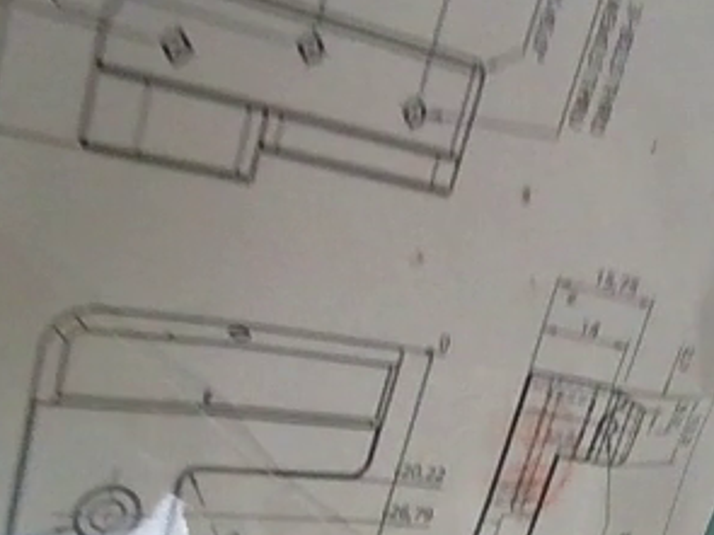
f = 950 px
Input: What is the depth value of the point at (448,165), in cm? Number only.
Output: 12.8
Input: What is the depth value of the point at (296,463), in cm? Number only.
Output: 13.2
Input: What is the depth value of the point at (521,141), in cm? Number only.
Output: 13.1
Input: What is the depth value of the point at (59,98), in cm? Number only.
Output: 10.7
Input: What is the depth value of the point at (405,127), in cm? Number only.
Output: 12.4
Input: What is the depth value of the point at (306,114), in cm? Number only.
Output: 11.8
